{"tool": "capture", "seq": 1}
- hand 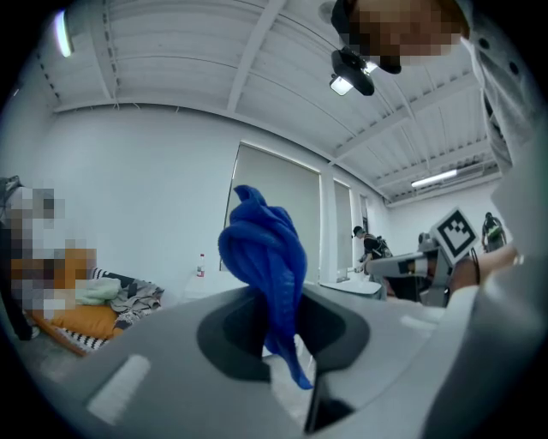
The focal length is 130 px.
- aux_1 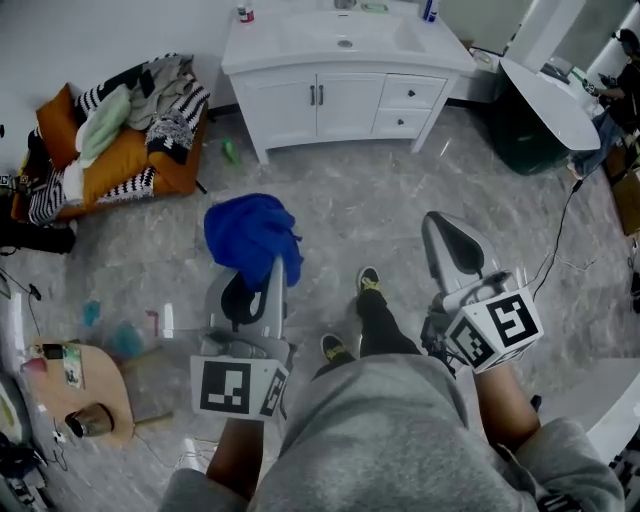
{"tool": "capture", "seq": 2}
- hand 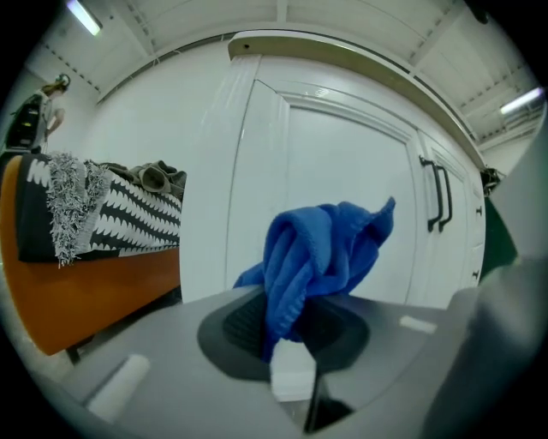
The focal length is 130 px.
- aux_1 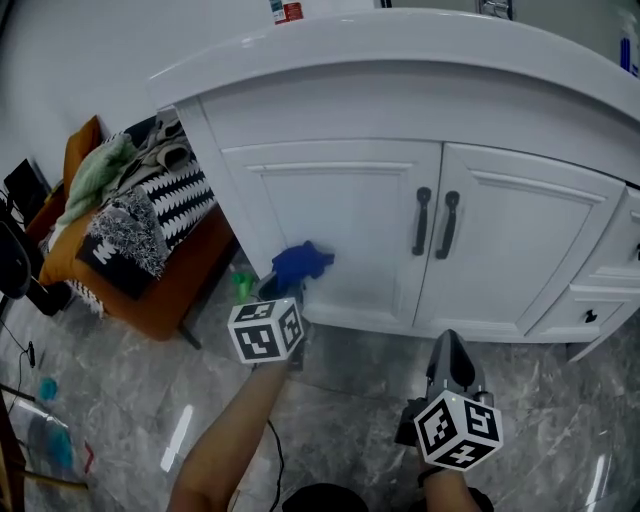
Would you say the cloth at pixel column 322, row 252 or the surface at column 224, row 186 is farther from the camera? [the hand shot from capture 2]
the surface at column 224, row 186

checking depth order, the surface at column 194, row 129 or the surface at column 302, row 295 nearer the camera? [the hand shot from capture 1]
the surface at column 302, row 295

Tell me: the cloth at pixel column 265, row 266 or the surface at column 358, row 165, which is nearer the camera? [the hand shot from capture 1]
the cloth at pixel column 265, row 266

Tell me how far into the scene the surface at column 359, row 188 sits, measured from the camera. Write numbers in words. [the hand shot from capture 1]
two hundred eighty-two centimetres

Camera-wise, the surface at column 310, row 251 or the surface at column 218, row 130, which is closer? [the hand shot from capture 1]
the surface at column 218, row 130

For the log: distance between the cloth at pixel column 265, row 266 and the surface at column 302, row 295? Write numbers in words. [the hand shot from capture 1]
three centimetres

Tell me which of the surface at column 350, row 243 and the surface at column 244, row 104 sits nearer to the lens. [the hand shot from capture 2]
the surface at column 350, row 243

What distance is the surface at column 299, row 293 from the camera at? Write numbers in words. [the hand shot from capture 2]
eight centimetres

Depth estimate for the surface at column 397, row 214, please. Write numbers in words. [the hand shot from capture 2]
thirteen centimetres

